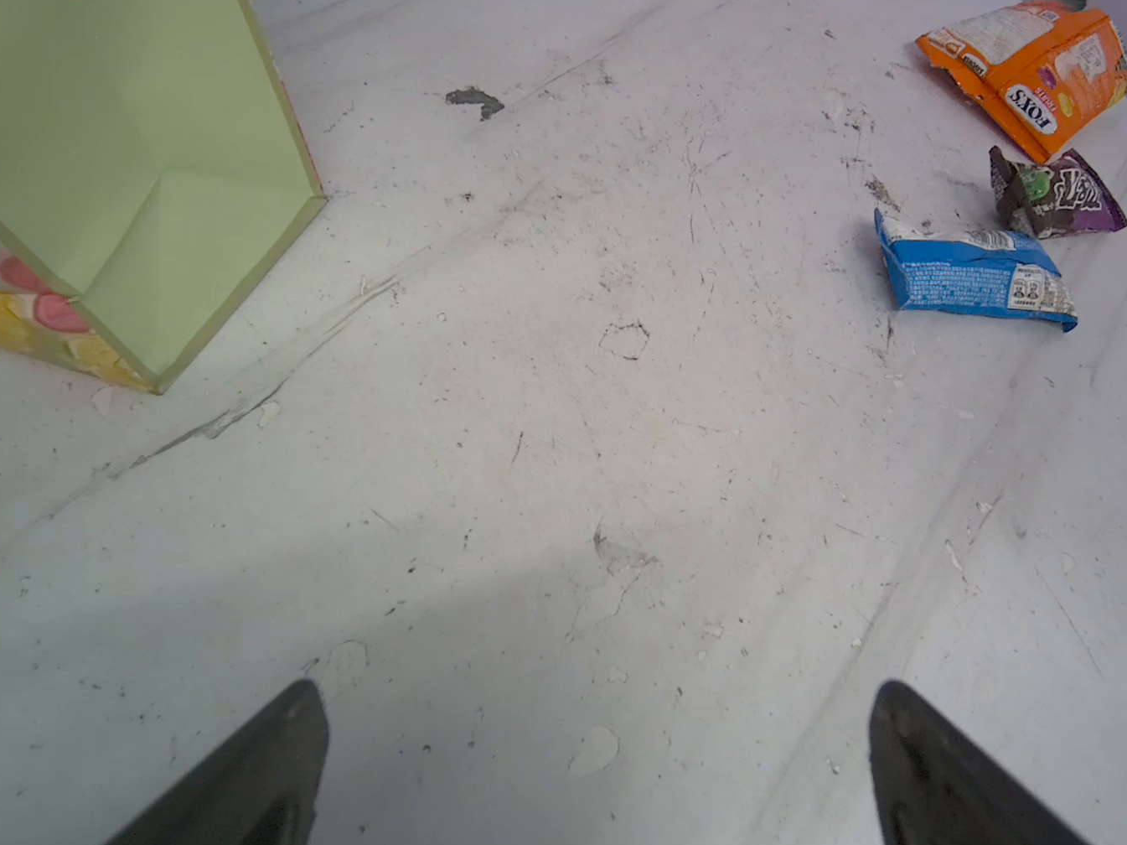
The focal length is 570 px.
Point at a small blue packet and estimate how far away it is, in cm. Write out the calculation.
Location: (990, 273)
Edges: (968, 313), (982, 230)
Span in pixels = √((982 - 968)² + (313 - 230)²) = 84 px
Physical span ≈ 5.0 cm
Distance from the camera = focal length × physical span / span in pixels = 570 × 5.0 / 84 = 33.9 cm
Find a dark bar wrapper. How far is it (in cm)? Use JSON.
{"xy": [1057, 200], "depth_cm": 34.3}
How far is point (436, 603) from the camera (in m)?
0.195
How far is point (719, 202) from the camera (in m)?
0.324
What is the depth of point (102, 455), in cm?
19.6
